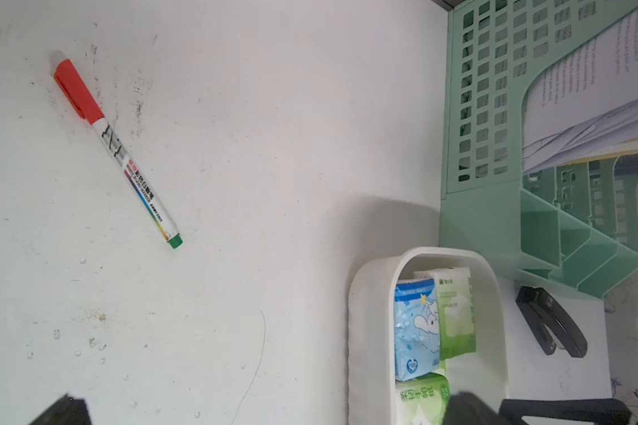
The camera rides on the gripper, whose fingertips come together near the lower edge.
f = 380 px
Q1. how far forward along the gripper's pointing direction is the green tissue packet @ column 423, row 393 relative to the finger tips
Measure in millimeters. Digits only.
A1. 151

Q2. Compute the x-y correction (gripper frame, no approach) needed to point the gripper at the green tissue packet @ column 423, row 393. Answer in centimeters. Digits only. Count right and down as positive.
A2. 13.0, 19.2

